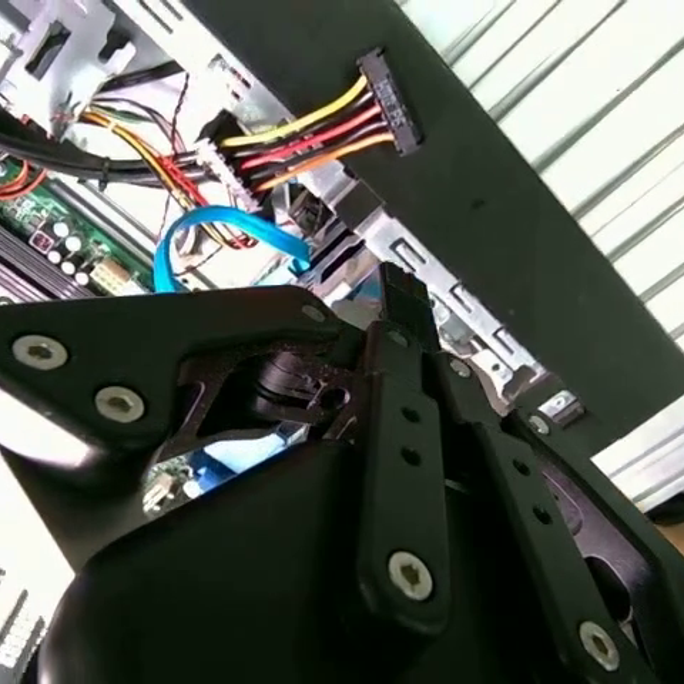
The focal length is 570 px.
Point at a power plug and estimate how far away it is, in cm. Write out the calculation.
Location: (382, 104)
Edges: (369, 53), (413, 152)
Size in pixels = √((413 − 369)² + (152 − 53)²) = 108 px
Physical size ≈ 2.4 cm
Depth = focal length × physical size / size in pixels = 570 × 2.4 / 108 = 12.7 cm
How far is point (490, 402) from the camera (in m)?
0.12
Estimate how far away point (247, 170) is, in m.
0.15
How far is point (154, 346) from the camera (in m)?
0.08
